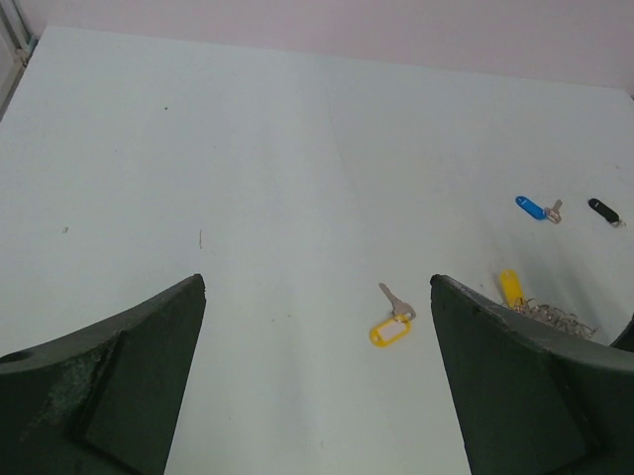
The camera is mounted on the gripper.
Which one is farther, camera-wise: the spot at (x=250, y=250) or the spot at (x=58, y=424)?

It's the spot at (x=250, y=250).

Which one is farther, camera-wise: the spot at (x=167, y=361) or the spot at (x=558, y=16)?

It's the spot at (x=558, y=16).

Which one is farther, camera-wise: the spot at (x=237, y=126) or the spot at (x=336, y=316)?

It's the spot at (x=237, y=126).

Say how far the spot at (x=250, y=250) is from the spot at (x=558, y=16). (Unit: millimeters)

approx 668mm

